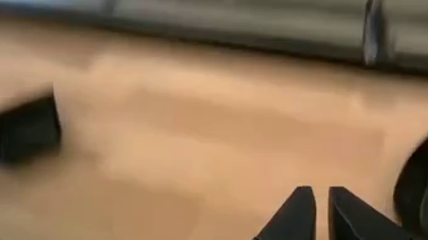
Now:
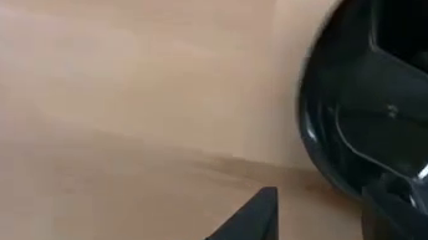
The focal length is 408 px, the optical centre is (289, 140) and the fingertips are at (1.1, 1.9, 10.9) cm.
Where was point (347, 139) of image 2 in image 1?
[425, 223]
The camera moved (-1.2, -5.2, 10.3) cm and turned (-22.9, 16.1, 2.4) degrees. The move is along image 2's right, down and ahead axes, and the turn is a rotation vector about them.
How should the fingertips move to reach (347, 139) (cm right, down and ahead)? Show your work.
In image 1: (425, 223)
Lens distortion: small
Corrected for the turn = (425, 223) rotated by (22.9, -16.1, -2.4) degrees = (304, 53)
Shift in y = 53 - 139 = -86 px
Pixels from centre = 53 - 140 = -87 px
Depth = (focal length * move down - pixels from centre * move ahead) / shift = (408 * (-5.2) - (-87) * 10.3) / (-86) = (-2121.6 - (-896.1)) / (-86) = -1225.5 / (-86) = 14.2 cm
Right of the camera = (x - centre x) * depth / focal length = (347 - 289) * 14.2 / 408 = 2.0 cm
Down from the camera = (y - centre y) * depth / focal length = (139 - 140) * 14.2 / 408 = 0.0 cm
From the fingertips = (right, down, depth) - fingertips = (2.0, 0.0, 14.2) - (1.1, 1.9, 10.9) = (0.9, -1.9, 3.3) cm
Is that point where the fingertips would close? no
